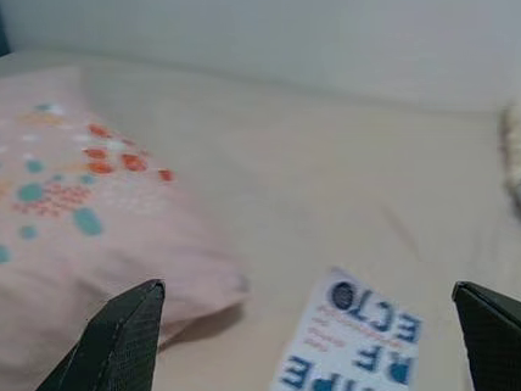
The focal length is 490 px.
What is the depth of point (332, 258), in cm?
71.6
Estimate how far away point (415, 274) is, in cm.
69.5
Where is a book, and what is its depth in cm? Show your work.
Location: (349, 368)
Opposite edges: (291, 340), (411, 389)
Apparent size = sqrt((411 - 291)**2 + (389 - 340)**2) = 130 px
True size ~ 14.2 cm
Distance from the camera = focal length * true size / apparent size = 490 * 14.2 / 130 = 53.5 cm
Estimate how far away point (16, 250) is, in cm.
49.2
